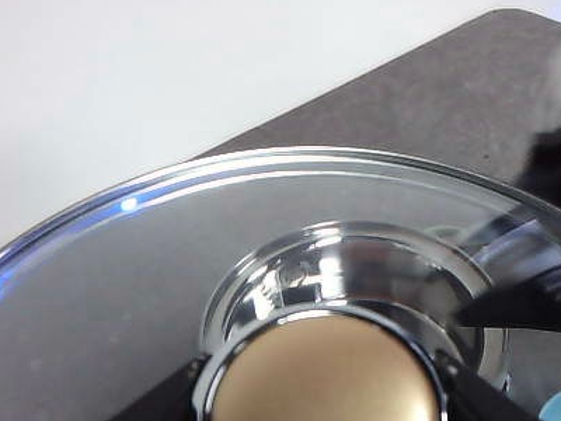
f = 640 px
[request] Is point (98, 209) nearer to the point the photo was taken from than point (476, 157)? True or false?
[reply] True.
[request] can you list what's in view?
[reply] clear lid with a tan-topped knob, dark grey mat, pale surface, blurry black shapes
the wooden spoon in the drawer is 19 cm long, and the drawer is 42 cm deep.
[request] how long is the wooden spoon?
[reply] the wooden spoon is 19 cm long.
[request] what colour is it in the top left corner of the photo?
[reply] it's white up there.
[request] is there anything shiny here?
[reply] yes, there is
